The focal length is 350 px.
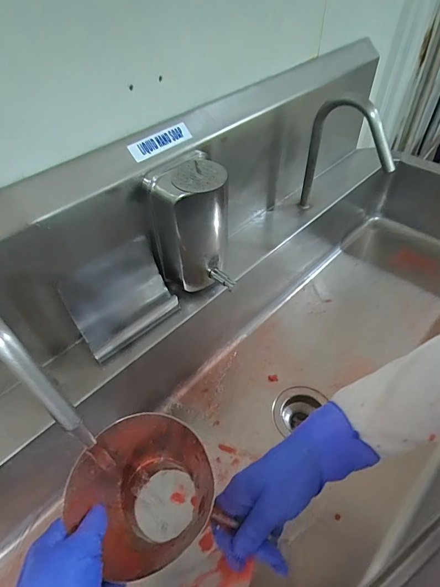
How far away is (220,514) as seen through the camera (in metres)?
0.340

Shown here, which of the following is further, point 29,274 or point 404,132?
point 404,132

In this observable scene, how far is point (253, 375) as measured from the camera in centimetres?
71.0

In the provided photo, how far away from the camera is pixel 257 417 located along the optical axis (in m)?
0.661

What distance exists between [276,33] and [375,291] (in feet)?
2.000

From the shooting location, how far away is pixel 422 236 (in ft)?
3.198

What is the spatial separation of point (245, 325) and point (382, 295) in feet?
1.131

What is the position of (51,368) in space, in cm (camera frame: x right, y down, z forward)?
(-25.1, 11.2, 51.6)

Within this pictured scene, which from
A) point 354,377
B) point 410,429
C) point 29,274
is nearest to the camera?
point 410,429

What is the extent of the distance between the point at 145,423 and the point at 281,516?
160 millimetres

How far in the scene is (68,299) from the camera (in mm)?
486

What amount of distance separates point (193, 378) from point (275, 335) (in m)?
0.205

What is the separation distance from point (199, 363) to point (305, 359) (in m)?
0.224

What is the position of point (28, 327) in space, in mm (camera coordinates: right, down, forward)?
(-257, 46, 466)

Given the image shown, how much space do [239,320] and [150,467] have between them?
42.9 cm

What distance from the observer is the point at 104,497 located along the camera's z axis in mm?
355

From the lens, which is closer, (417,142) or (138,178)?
(138,178)

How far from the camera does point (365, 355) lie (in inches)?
28.61

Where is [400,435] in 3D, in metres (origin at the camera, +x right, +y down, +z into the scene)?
(0.164, 0.129, 0.315)

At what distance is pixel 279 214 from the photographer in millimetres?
752

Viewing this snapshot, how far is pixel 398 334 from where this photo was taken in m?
0.754

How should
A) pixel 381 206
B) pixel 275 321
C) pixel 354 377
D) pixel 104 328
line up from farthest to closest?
1. pixel 381 206
2. pixel 275 321
3. pixel 354 377
4. pixel 104 328

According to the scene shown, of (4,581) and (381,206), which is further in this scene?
(381,206)
